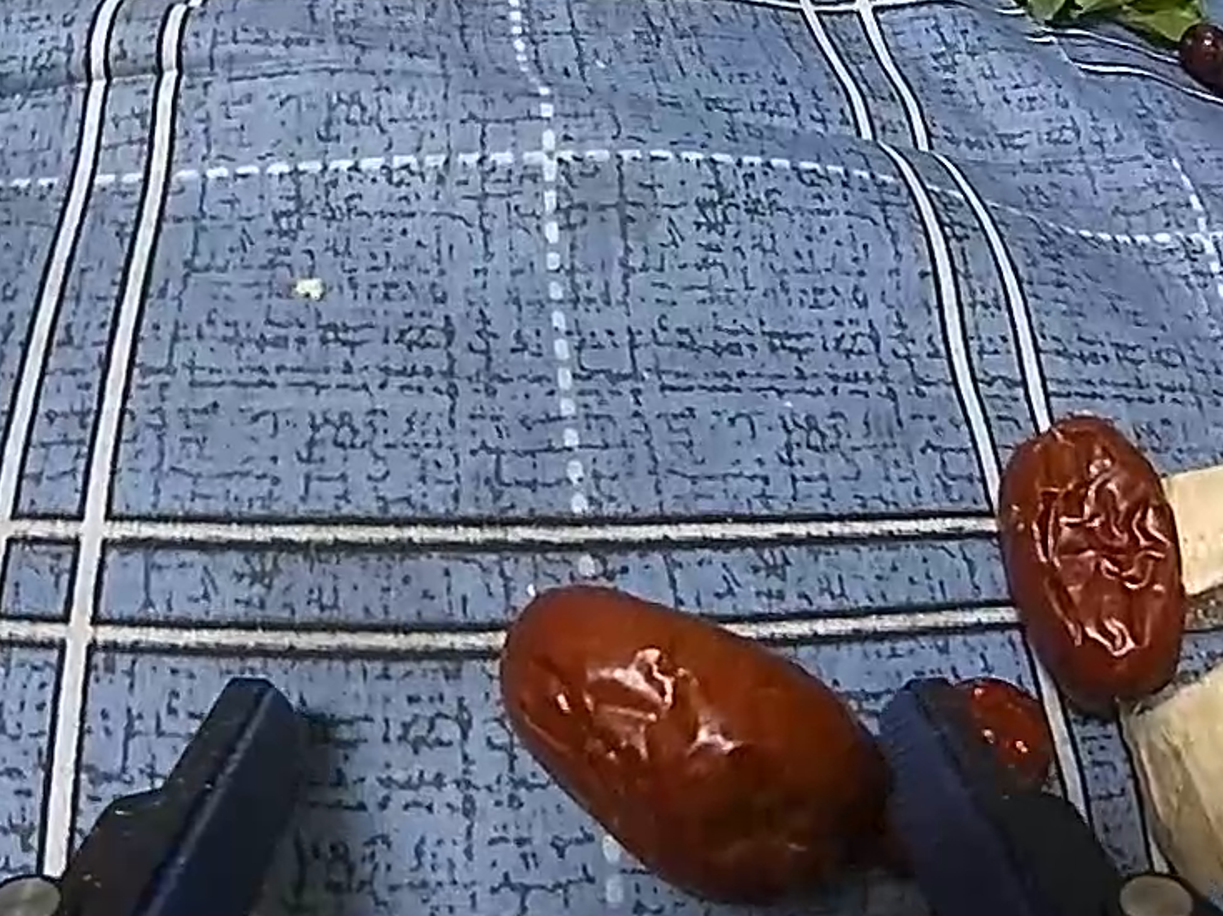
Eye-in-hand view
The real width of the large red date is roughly 27 mm.
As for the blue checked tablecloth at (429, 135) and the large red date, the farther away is the blue checked tablecloth.
